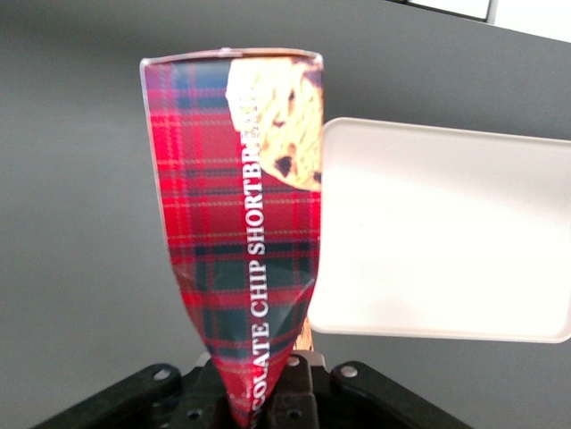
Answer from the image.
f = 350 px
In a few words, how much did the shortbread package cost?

I can't tell from the photo.

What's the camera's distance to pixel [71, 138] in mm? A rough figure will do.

around 397 millimetres

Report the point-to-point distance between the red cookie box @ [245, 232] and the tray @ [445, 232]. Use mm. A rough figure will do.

around 422 millimetres

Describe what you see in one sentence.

A red tartan package of chocolate chip shortbread is at the black gripper, with an empty white tray to its right on a grey surface.

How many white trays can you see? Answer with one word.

One

